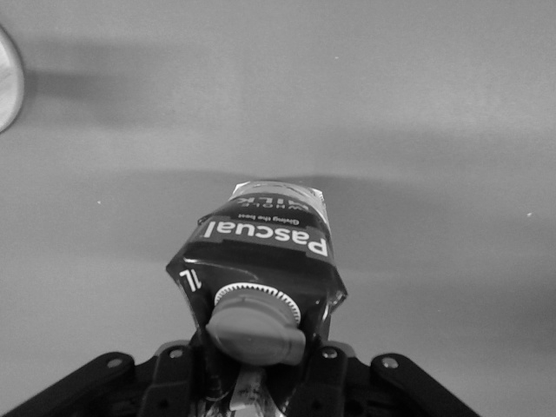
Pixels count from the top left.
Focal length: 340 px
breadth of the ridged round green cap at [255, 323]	34 mm
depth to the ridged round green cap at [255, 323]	113 mm
